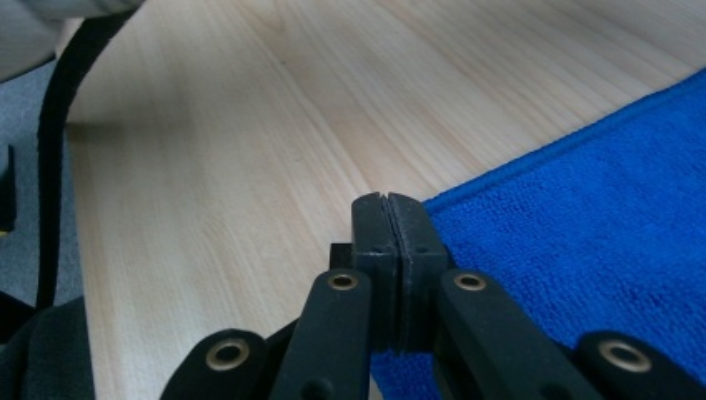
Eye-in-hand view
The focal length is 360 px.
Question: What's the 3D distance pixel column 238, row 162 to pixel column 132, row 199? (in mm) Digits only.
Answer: 50

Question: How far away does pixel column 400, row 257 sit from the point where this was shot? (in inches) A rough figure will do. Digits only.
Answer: 3

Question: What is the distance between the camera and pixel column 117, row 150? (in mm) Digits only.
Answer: 177

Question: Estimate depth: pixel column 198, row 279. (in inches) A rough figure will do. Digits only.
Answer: 5

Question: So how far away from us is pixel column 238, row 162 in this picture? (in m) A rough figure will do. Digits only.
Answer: 0.16

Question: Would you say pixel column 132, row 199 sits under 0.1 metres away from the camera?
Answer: No

